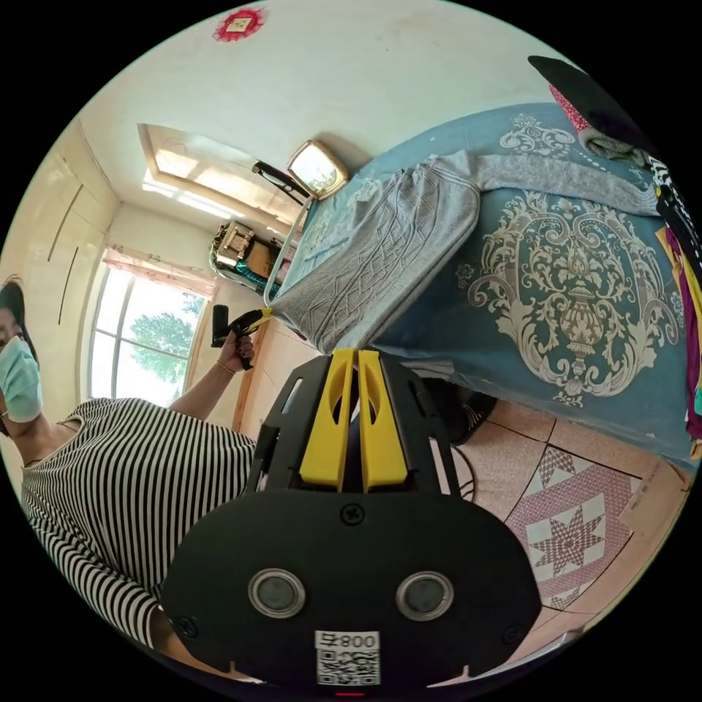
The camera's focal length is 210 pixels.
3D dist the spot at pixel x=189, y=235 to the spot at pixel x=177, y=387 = 7 feet
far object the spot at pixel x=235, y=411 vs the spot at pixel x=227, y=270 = the spot at pixel x=235, y=411
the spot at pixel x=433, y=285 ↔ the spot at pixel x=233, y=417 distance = 12 feet
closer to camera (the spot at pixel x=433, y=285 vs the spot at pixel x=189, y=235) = the spot at pixel x=433, y=285
